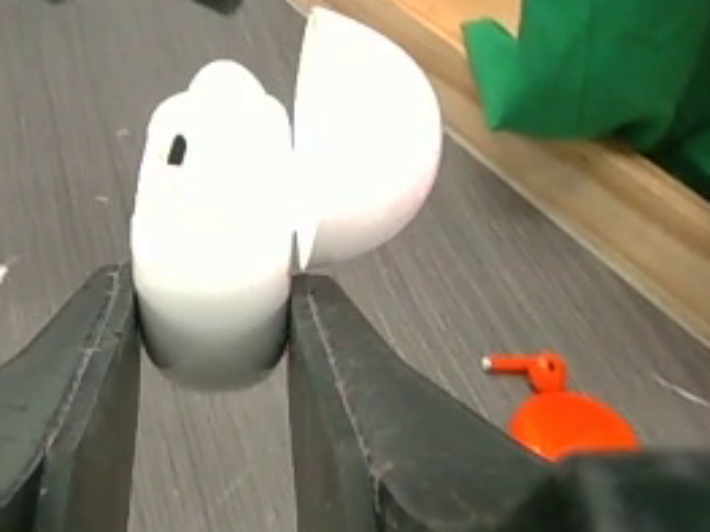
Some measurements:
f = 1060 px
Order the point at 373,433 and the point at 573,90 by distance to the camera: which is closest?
the point at 373,433
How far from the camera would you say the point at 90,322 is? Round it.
about 12 centimetres
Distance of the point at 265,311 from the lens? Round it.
about 13 centimetres
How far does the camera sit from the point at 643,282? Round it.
about 50 centimetres
